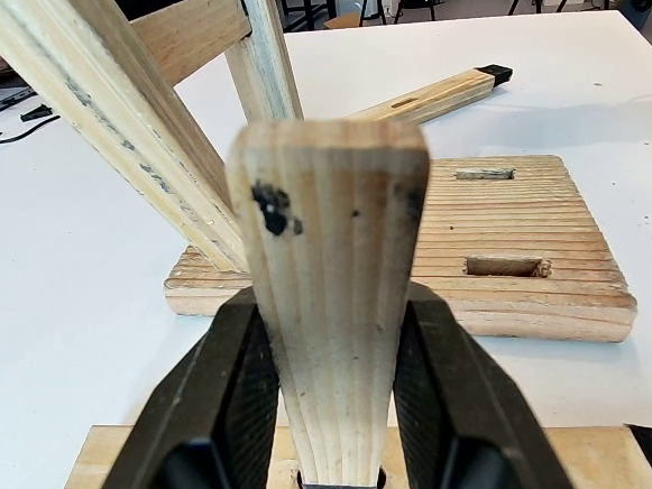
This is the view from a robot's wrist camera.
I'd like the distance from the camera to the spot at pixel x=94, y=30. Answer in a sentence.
Looking through the camera, the spot at pixel x=94, y=30 is about 101 millimetres away.

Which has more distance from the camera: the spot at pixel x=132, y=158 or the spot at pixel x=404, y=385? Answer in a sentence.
Ranking the spot at pixel x=404, y=385 and the spot at pixel x=132, y=158 by depth, the farther comes out as the spot at pixel x=132, y=158.

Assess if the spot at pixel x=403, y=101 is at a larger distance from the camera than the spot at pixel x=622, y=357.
yes

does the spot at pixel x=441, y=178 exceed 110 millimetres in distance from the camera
yes

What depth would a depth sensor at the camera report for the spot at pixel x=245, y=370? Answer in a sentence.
The picture puts the spot at pixel x=245, y=370 at a depth of 61 millimetres.

